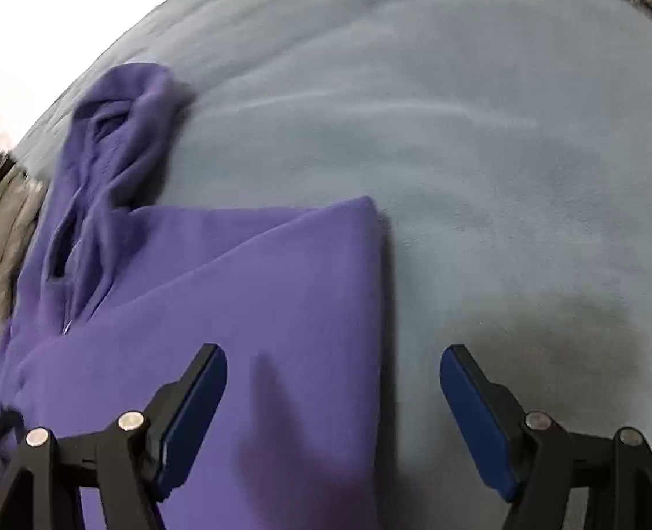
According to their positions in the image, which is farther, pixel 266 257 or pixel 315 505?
pixel 266 257

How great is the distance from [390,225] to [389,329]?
5.1 centimetres

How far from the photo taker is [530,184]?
14.4 centimetres

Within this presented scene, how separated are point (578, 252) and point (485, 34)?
0.573 ft

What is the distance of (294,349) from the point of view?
14.5 centimetres

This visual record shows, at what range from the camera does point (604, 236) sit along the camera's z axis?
11.9 centimetres

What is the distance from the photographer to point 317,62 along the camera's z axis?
0.838ft

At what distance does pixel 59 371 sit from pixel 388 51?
0.35 meters

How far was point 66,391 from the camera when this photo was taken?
7.80 inches

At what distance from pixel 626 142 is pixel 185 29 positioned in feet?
1.94

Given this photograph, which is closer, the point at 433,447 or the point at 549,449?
the point at 549,449

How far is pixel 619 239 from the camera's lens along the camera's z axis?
0.378ft

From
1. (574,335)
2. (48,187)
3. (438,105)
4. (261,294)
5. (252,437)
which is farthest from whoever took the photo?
(48,187)

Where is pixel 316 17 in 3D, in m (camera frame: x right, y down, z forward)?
(-0.011, -0.247, 0.293)

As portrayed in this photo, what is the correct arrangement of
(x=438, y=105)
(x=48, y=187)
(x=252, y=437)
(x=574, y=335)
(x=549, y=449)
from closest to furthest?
(x=549, y=449)
(x=574, y=335)
(x=252, y=437)
(x=438, y=105)
(x=48, y=187)

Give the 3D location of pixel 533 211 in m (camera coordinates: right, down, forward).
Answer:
(0.093, -0.024, 0.139)

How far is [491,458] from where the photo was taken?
0.231ft

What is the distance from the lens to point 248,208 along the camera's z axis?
20.6 centimetres

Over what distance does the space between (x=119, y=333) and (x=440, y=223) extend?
0.20 m

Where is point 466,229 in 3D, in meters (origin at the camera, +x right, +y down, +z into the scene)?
(0.063, -0.016, 0.151)

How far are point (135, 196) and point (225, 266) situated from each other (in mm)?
143

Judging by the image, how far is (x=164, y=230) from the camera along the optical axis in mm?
232

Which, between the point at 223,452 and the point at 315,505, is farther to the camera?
the point at 223,452
